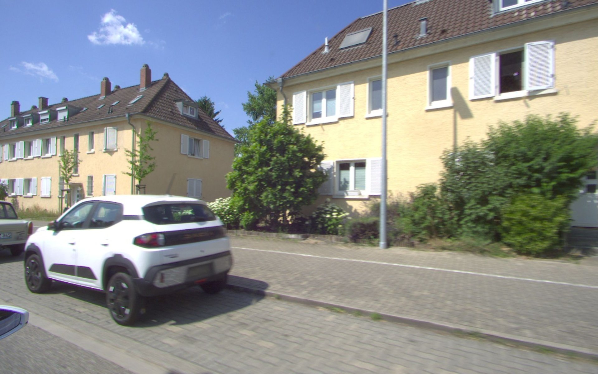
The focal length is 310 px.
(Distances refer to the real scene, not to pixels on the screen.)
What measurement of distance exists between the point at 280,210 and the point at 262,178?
5.06ft

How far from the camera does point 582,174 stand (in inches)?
269

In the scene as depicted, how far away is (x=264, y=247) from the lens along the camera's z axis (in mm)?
8459

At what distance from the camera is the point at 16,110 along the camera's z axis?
3290 cm

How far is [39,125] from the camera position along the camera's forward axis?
2585 centimetres

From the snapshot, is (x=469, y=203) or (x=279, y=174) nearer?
(x=469, y=203)

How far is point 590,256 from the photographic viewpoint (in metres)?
7.27

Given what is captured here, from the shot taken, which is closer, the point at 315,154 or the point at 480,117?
the point at 480,117

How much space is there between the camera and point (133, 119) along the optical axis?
18.9 m

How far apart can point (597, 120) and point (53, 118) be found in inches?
1318

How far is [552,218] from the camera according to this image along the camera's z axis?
659 centimetres

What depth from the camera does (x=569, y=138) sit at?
23.9 feet

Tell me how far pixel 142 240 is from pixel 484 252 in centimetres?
734

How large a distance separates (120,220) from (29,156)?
29287 mm

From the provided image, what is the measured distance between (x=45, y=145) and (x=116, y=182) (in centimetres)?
954

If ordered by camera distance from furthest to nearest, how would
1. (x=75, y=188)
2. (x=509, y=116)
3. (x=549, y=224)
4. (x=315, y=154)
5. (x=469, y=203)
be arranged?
(x=75, y=188)
(x=315, y=154)
(x=509, y=116)
(x=469, y=203)
(x=549, y=224)

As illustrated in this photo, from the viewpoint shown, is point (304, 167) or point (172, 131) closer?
point (304, 167)

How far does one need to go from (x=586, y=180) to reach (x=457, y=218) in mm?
3548

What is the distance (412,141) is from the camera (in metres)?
10.6

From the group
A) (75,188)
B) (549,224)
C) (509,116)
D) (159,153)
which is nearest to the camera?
(549,224)

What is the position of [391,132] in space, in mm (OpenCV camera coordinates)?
(3319, -2055, 10951)

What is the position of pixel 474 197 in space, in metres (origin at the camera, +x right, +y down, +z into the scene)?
(4.32, 0.10, 7.54)

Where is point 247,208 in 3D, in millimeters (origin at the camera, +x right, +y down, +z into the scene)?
(-1824, 522, 10755)
